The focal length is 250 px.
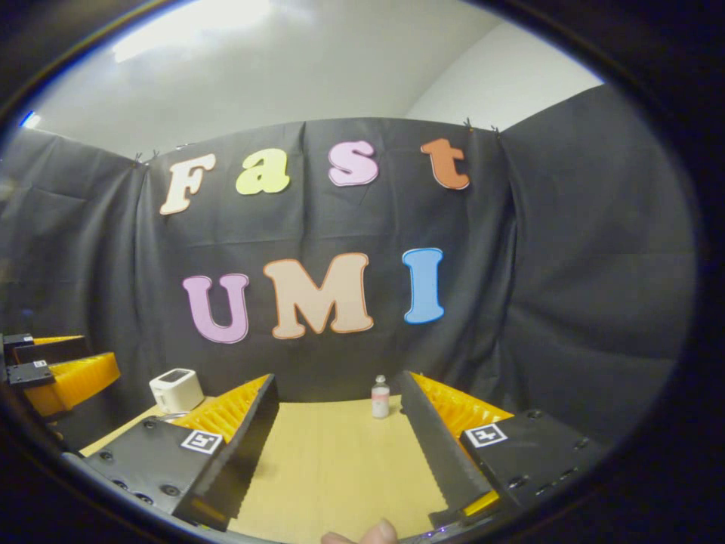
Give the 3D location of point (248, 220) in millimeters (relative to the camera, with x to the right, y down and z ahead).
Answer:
(-421, -223, 809)

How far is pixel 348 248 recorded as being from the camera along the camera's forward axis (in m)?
0.836

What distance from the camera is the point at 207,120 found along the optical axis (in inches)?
41.06

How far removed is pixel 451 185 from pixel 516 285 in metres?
0.514

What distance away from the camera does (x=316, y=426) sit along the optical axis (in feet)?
2.128

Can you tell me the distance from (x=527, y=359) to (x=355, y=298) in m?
0.713

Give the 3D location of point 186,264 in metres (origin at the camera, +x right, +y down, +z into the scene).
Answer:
(-0.658, -0.036, 0.736)

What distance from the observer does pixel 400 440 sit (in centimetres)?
54.3

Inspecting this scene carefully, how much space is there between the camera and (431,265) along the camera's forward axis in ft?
2.803

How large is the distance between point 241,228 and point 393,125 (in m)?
0.808

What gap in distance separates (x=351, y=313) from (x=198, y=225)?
0.702m

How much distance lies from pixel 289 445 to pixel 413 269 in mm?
787

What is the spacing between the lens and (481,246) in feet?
2.751

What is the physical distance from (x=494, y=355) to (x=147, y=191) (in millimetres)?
1644

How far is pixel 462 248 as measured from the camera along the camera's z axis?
86.7cm

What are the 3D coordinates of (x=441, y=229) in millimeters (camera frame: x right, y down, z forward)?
(298, -180, 860)

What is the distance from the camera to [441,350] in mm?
840

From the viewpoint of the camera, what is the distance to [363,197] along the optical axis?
0.848m
